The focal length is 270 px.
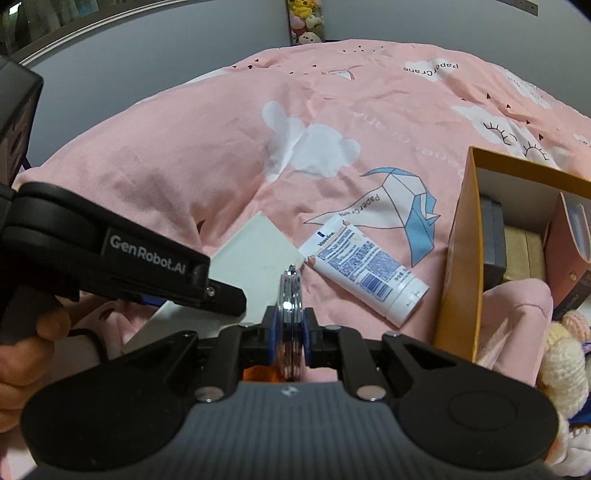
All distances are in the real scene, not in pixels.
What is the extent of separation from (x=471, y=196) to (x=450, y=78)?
0.624 m

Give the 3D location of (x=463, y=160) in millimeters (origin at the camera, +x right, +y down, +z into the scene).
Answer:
(222, -114, 296)

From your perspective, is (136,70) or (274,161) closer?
(274,161)

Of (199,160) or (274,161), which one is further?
(274,161)

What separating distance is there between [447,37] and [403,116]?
1.813 m

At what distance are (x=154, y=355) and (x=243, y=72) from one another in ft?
1.359

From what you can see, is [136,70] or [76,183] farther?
[136,70]

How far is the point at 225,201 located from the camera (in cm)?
25.4

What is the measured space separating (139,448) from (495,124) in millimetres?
550

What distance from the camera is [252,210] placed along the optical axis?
0.282 m

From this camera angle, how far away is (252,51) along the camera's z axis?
154.7cm

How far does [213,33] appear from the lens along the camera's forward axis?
4.055 feet

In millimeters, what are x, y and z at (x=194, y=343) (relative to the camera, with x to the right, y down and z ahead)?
(-31, 31, 82)

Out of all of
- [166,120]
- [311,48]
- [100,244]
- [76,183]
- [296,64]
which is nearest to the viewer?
[100,244]

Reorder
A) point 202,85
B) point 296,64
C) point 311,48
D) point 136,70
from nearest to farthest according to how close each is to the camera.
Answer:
point 202,85 < point 296,64 < point 311,48 < point 136,70

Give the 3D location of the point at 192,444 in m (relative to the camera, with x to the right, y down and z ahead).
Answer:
(-0.018, 0.036, 0.039)

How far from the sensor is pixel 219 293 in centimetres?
13.5

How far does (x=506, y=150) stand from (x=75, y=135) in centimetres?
146.7

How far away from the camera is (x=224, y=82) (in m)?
0.299

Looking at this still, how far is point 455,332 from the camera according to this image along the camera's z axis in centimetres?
12.4

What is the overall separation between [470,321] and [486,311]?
5.5 centimetres

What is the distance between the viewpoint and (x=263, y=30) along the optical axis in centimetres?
153.3

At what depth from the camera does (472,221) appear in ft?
0.448
